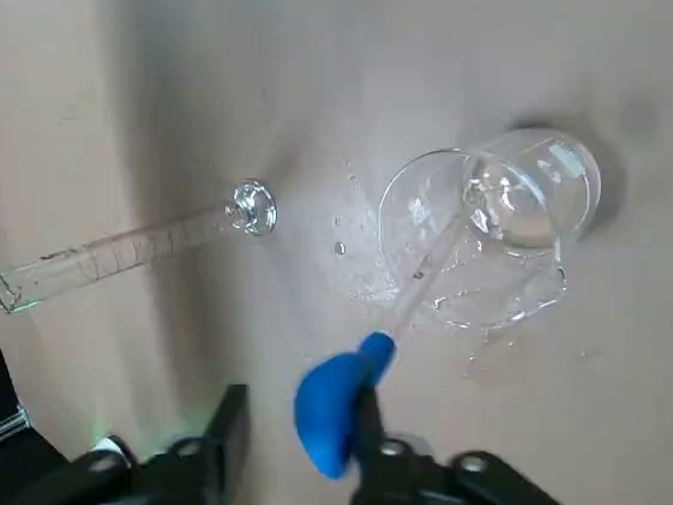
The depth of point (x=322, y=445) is 5.3 in.
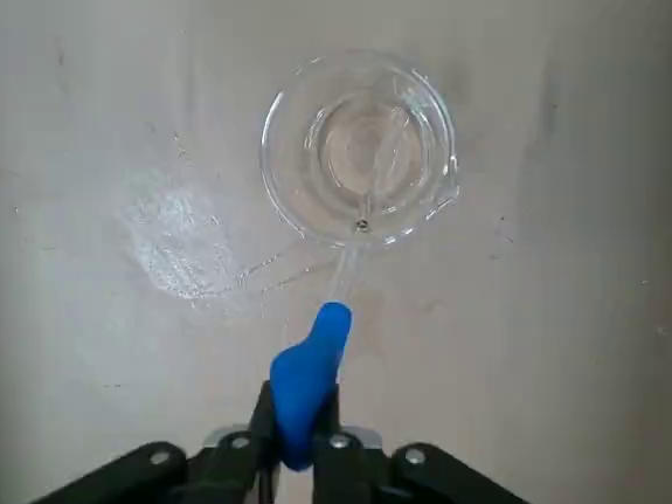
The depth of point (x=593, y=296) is 12.8 in.
